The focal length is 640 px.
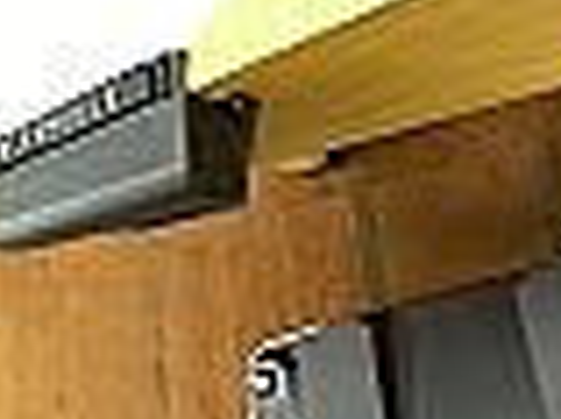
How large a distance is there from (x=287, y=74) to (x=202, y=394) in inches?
47.75

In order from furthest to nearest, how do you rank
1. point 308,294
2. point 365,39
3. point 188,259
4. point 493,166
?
point 188,259 > point 308,294 > point 493,166 > point 365,39

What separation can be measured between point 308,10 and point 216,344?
119.9 cm

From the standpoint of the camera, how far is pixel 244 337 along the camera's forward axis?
1.336 metres

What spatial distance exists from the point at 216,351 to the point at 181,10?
3.701 feet

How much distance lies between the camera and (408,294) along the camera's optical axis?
1094mm

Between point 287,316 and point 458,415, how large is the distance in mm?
543

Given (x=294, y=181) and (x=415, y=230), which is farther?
(x=294, y=181)

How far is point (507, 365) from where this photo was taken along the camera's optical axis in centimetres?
73.5

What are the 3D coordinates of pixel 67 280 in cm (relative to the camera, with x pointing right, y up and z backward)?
(-62.2, -20.8, -183.9)

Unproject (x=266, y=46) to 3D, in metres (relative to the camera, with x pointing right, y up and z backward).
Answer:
(-0.006, 0.070, -0.275)

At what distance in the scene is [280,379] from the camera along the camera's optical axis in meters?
0.891

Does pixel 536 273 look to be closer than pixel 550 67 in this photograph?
No

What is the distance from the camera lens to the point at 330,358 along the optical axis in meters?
0.857

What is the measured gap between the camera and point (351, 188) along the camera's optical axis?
1194mm

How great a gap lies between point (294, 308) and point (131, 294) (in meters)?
0.545

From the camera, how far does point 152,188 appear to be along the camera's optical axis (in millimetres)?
320

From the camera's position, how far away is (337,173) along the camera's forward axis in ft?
4.000

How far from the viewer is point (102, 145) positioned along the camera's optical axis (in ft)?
1.140

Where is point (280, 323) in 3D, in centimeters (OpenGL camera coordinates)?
(-0.1, -22.6, -127.5)

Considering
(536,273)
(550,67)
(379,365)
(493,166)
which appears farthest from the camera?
(493,166)

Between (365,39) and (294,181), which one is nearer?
(365,39)

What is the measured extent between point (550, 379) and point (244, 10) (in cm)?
54.3
